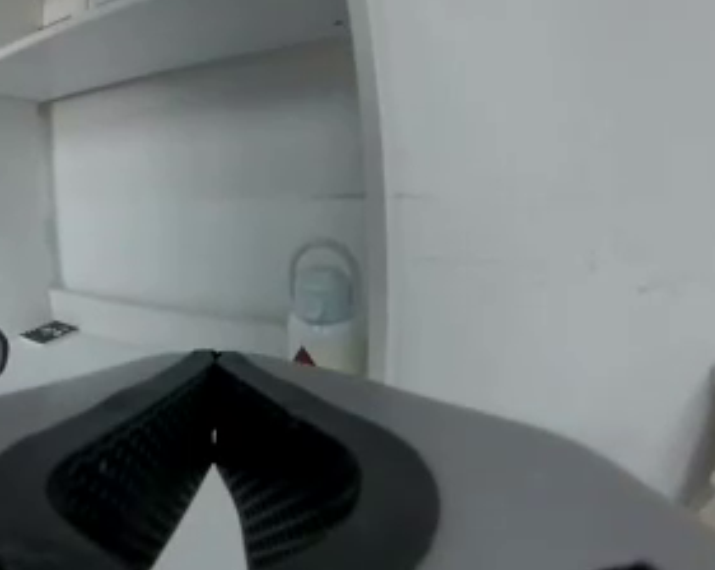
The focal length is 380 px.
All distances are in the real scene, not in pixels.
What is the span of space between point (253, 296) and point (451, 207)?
1.069 ft

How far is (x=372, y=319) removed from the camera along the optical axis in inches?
12.77

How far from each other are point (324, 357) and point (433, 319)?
0.203 meters

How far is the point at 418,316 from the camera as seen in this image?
1.928ft

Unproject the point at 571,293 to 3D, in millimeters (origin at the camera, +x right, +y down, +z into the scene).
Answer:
(294, 23, 549)

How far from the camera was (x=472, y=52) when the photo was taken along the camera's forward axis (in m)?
0.474

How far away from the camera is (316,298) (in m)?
0.435

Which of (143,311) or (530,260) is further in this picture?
(143,311)

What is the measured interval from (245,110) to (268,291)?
0.945 ft

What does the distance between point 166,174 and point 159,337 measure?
296mm

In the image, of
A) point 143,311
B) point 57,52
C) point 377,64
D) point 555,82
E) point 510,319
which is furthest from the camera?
point 143,311

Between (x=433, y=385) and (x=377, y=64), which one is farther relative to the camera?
(x=433, y=385)

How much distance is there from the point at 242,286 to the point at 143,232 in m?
0.215

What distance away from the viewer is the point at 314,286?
43.8cm

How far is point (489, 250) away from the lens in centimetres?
54.9

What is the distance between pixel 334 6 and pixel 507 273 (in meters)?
0.411

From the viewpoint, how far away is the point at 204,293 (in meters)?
0.624

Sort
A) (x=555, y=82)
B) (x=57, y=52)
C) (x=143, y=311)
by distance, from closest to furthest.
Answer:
(x=57, y=52)
(x=555, y=82)
(x=143, y=311)

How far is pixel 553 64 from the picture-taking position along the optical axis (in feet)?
1.530

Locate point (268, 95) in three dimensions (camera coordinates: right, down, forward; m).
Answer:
(-0.122, -0.280, 0.514)

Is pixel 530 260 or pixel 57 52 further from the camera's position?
pixel 530 260

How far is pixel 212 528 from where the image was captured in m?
0.334

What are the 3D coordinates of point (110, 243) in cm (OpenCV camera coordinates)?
(-46.3, -6.0, 63.1)
